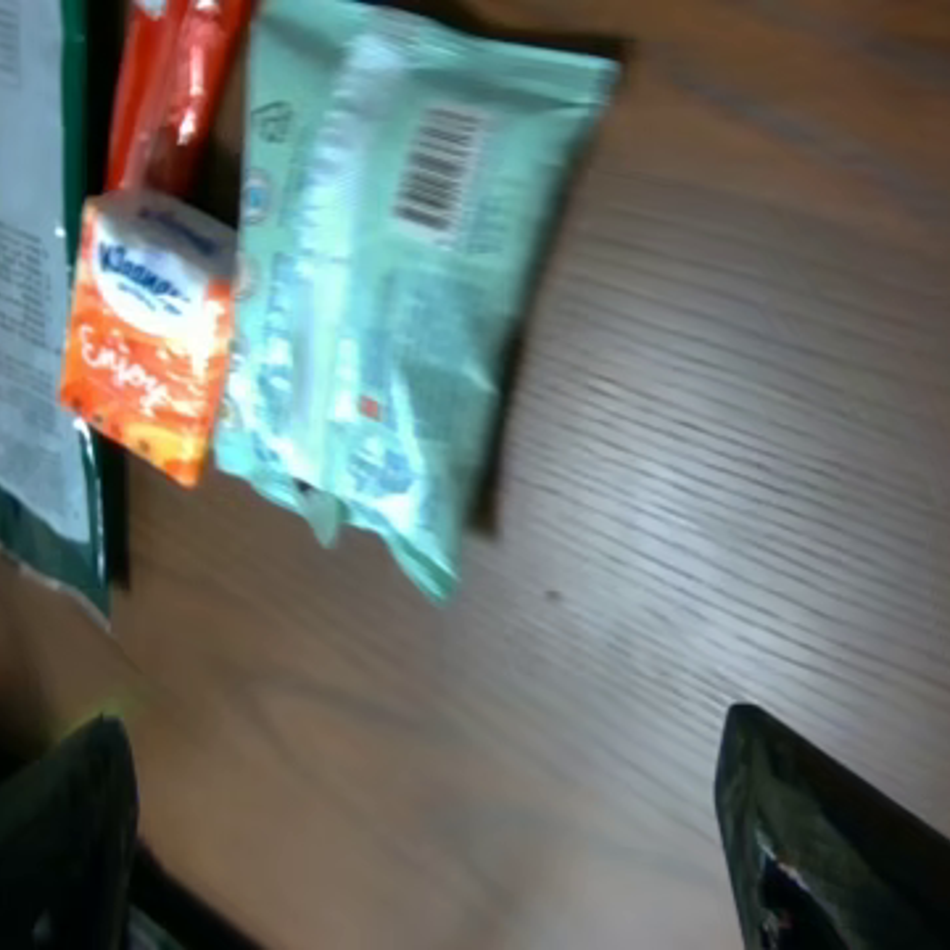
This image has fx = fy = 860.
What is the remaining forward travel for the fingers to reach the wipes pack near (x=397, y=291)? 0.118 metres
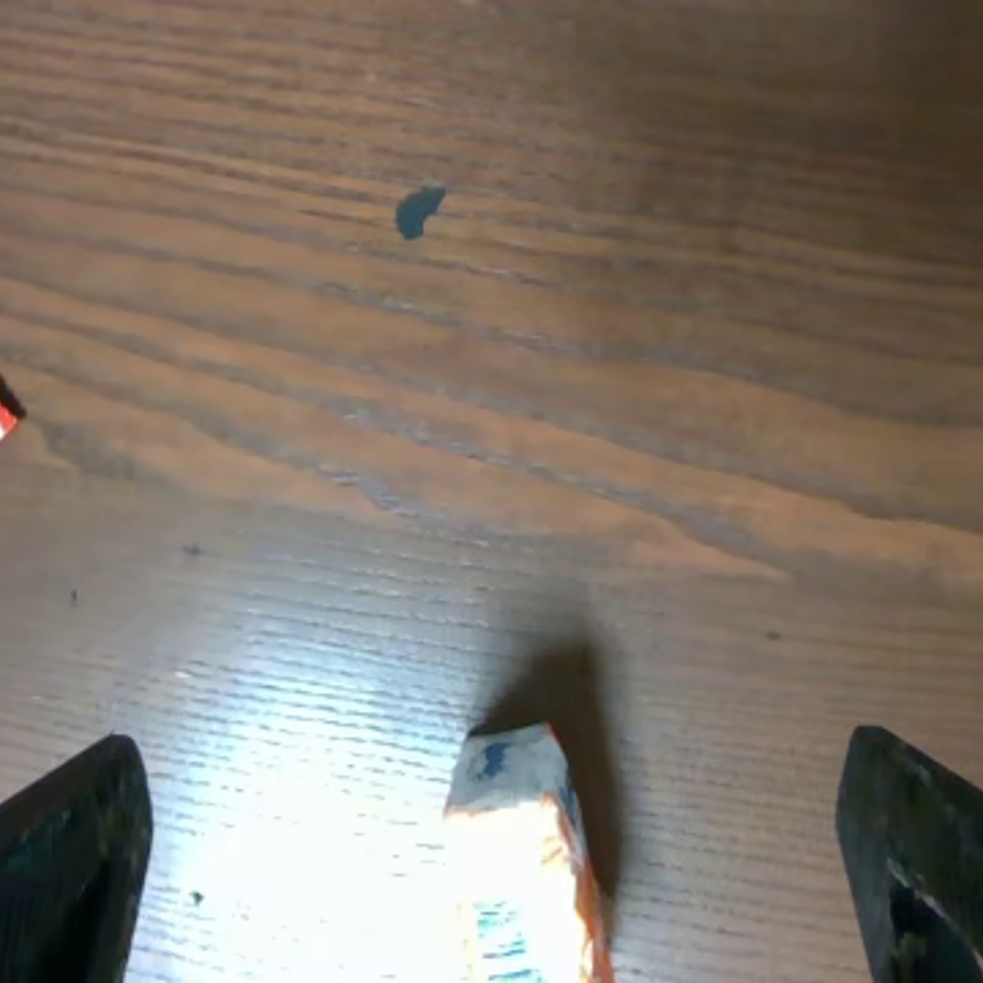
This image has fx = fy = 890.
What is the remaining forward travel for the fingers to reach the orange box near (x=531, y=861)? 0.067 metres
